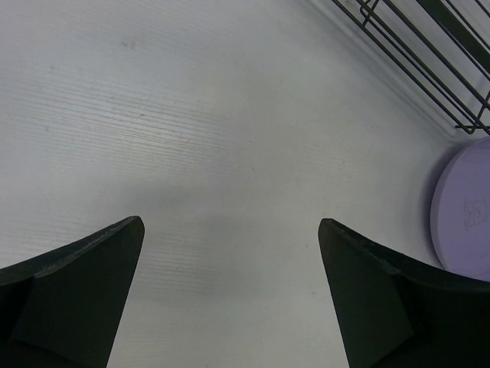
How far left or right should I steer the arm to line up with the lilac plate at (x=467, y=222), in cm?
29.7 right
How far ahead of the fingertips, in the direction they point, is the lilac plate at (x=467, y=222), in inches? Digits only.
5.1
